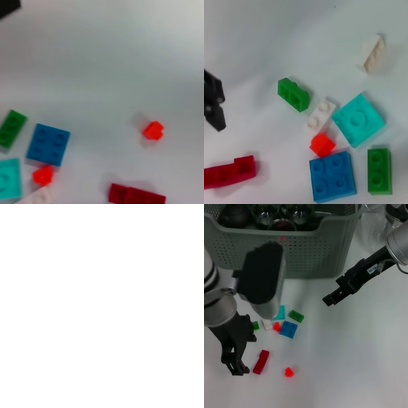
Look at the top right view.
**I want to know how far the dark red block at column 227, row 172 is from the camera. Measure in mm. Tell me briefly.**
Around 326 millimeters.

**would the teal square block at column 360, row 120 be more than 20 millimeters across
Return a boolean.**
true

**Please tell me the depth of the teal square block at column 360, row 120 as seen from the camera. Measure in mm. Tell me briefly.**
Around 312 millimeters.

